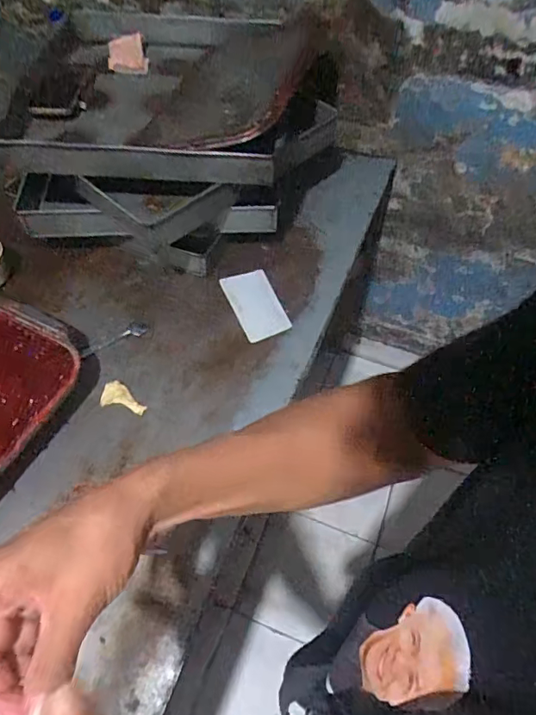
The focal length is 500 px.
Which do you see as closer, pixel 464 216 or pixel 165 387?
pixel 165 387

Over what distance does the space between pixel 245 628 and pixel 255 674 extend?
0.105 meters

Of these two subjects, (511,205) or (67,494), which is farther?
(511,205)

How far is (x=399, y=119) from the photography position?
3.527 ft

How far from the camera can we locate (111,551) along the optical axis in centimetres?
28.3

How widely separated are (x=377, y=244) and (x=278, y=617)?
100.0cm

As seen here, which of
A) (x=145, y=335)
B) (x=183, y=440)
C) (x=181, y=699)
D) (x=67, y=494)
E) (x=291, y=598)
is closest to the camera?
(x=67, y=494)

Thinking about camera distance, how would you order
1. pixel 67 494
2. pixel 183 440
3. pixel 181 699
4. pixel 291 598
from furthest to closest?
1. pixel 291 598
2. pixel 181 699
3. pixel 183 440
4. pixel 67 494

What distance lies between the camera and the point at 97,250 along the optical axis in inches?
35.93

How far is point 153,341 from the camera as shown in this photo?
0.831m

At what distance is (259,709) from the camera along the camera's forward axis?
116.0cm

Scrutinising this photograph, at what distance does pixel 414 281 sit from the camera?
1394 mm

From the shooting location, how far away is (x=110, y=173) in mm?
797

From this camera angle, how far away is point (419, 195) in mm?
1195

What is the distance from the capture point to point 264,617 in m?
1.235

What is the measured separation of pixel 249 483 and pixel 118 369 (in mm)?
498

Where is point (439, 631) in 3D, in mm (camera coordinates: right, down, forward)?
(95, 151, 273)

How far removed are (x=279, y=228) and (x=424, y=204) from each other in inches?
18.15

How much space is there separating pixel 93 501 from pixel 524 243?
1174 millimetres

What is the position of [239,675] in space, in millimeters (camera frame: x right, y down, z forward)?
(-68, 768, 1183)

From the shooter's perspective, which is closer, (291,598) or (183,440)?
(183,440)

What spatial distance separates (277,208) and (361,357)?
0.904 metres

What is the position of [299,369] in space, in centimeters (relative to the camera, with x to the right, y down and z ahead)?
(5.1, 2.0, 81.0)
